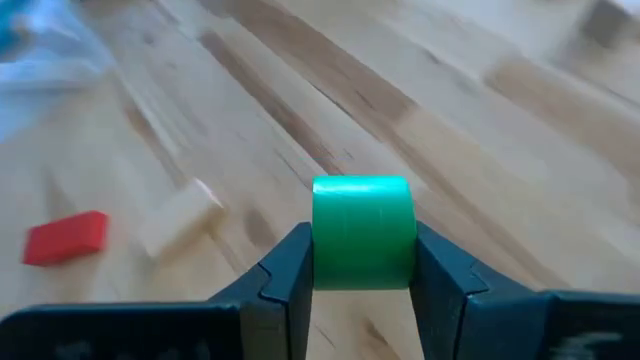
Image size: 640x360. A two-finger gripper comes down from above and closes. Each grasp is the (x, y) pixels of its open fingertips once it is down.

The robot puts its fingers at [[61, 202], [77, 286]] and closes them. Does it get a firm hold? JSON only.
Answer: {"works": true}

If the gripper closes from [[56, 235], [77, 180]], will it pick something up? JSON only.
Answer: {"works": false, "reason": "finger_hits_object"}

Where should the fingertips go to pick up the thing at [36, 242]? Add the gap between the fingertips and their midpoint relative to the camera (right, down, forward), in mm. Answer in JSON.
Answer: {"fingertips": [[65, 273], [76, 211]], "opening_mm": 53, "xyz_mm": [-213, 50, 267]}

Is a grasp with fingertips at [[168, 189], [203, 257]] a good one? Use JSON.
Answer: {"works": true}

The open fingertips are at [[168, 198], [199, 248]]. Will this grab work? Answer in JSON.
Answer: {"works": true}

